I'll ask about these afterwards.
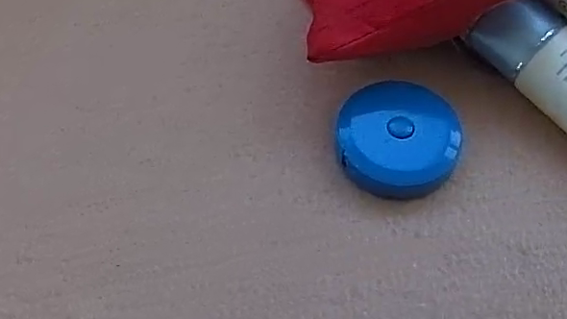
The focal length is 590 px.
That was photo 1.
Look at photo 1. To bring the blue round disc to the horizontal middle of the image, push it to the left.
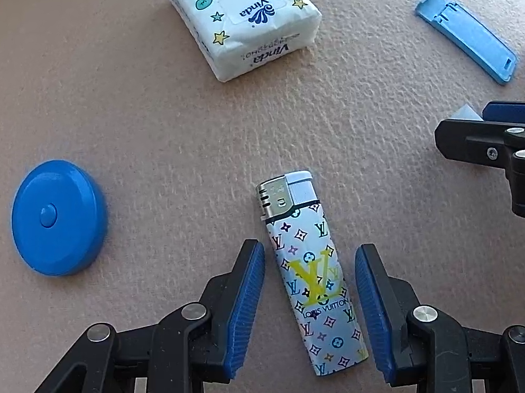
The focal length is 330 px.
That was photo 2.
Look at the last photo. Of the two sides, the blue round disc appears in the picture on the left.
